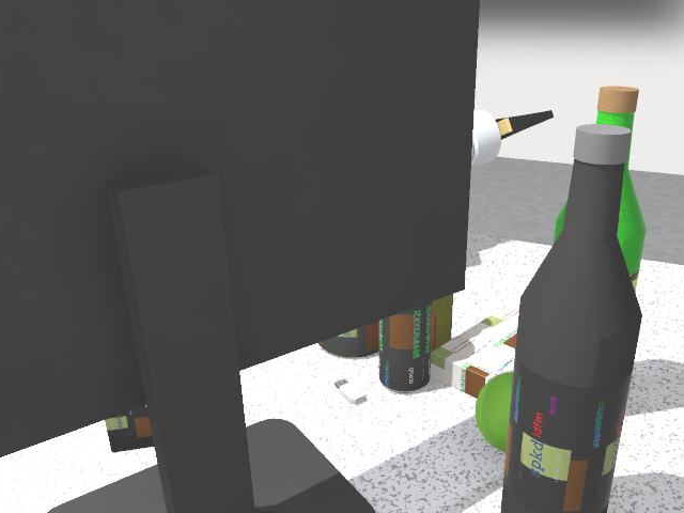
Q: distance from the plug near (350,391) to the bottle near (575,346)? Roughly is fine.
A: 295 millimetres
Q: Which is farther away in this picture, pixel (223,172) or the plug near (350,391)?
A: the plug near (350,391)
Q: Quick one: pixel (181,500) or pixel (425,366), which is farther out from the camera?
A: pixel (425,366)
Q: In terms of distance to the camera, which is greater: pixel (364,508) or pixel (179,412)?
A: pixel (364,508)
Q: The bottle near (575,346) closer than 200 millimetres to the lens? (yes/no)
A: no
